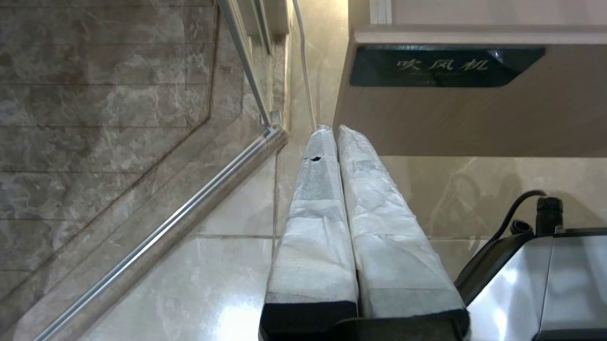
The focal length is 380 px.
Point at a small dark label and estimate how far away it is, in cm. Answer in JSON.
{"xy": [447, 66], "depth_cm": 20.4}
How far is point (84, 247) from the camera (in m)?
0.552
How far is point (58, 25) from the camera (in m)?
0.644
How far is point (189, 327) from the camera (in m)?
0.541
